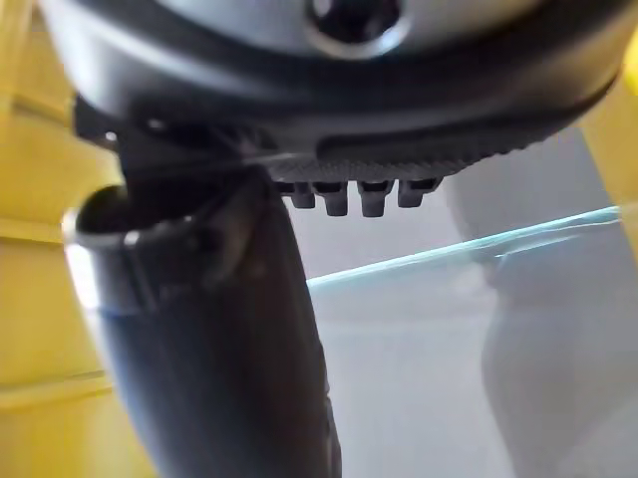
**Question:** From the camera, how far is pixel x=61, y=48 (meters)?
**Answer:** 0.049 meters.

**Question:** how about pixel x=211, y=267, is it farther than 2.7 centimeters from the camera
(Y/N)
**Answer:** Y

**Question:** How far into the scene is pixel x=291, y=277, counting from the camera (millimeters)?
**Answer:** Somewhere near 64 millimeters.

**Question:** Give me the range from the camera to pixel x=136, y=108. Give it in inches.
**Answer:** Roughly 2.2 inches from the viewpoint.

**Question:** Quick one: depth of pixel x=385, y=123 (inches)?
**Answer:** Pixel x=385, y=123 sits about 2.4 inches away.

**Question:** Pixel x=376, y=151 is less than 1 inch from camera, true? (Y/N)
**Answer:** N

